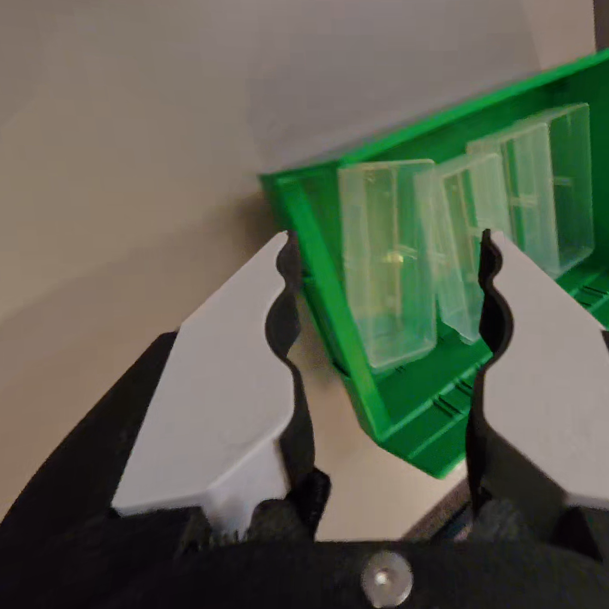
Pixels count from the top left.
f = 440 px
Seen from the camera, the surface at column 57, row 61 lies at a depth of 9 inches.
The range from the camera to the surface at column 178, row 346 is 4 inches.
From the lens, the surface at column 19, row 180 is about 9 inches away.
